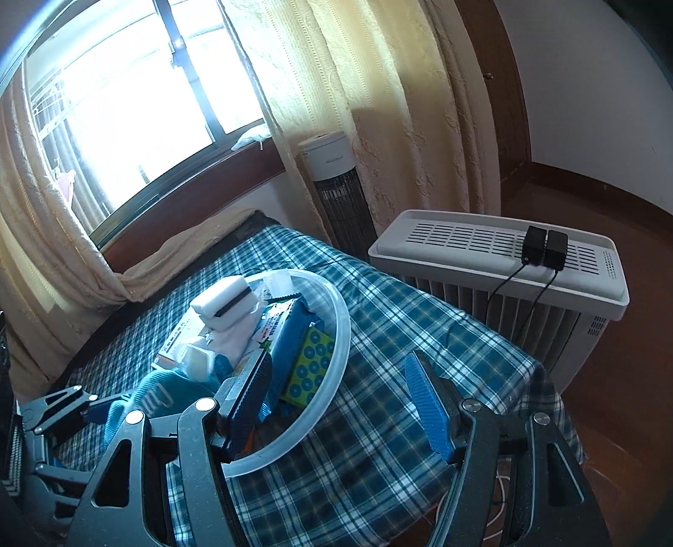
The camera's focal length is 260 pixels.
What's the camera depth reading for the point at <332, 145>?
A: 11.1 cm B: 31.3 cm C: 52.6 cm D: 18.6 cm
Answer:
C
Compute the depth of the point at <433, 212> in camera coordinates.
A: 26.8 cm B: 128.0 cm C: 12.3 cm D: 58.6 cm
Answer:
D
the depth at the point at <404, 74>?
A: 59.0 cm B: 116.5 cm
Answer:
A
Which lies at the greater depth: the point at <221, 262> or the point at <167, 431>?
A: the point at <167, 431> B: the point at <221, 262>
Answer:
B
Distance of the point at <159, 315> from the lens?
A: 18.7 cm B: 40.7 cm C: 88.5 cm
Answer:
B
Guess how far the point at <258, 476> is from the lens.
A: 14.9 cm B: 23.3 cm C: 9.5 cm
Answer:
A
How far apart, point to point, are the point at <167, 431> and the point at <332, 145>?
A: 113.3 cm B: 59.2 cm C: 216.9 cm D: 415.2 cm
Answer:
B
